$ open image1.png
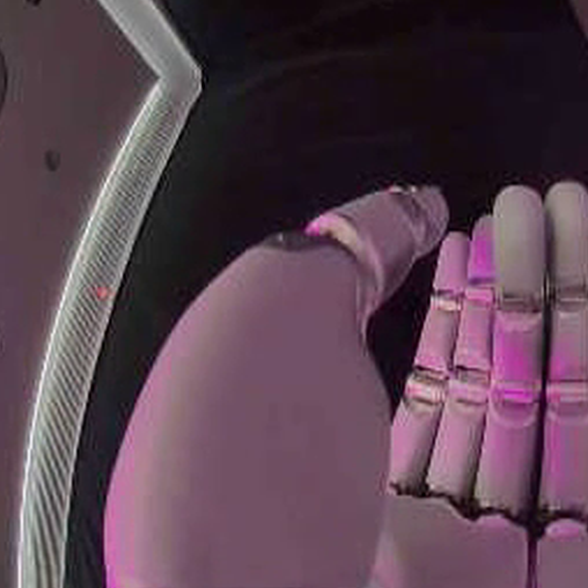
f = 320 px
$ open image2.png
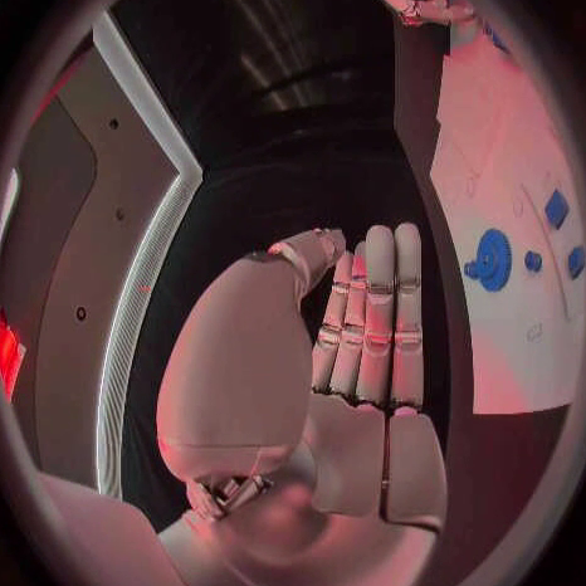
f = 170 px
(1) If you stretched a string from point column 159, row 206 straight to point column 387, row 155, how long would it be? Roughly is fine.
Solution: It comes to 1550 mm.
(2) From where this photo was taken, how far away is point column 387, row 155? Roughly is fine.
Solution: Around 707 mm.
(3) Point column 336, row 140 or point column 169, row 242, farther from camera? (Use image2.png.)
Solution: That would be point column 169, row 242.
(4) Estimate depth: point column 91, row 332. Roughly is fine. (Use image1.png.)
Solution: Around 1169 mm.
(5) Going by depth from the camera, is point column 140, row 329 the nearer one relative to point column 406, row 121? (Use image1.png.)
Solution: no
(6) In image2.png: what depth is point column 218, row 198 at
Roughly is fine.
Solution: Estimated at 1034 mm.
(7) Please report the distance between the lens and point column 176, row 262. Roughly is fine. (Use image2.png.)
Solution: About 990 mm from the camera.
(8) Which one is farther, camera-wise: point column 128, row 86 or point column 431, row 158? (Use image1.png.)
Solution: Point column 128, row 86 is the more distant one.
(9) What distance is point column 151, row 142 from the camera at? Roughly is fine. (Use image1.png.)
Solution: Looks like 1271 mm.
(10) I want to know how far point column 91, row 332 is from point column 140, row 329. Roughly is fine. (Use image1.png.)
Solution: Around 304 mm.
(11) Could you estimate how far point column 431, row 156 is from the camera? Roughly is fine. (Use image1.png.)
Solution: Somewhere near 653 mm.
